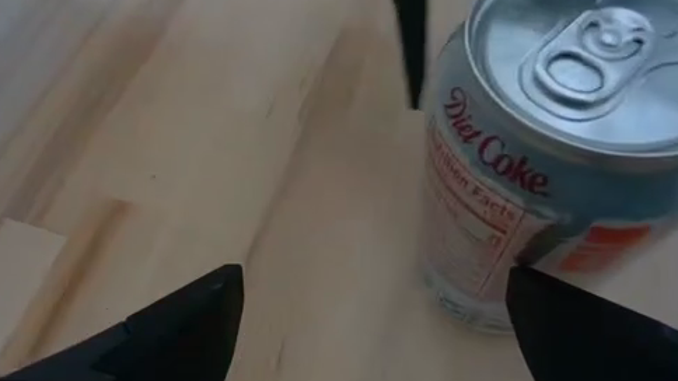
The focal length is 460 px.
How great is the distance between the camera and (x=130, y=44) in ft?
0.939

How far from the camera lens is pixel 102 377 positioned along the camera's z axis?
55 mm

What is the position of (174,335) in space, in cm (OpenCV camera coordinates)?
(-2.6, 2.3, 7.0)

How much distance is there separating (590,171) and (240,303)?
7.9 cm

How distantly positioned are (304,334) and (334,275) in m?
0.028

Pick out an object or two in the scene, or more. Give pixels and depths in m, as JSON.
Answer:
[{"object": "can", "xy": [587, 121], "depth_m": 0.089}]

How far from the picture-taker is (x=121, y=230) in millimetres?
222

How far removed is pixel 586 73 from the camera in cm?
9.3

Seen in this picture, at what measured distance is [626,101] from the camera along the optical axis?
0.090 meters

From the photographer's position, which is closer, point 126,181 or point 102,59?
point 126,181

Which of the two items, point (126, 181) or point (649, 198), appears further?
point (126, 181)

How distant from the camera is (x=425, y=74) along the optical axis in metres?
0.150

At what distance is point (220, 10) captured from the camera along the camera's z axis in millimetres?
291

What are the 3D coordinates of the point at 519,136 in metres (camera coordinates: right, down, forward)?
(0.036, -0.011, 0.092)

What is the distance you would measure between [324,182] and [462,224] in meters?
0.113

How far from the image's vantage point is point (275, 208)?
21.8 cm

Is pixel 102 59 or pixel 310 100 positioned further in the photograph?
pixel 102 59

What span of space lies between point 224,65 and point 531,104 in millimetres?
212
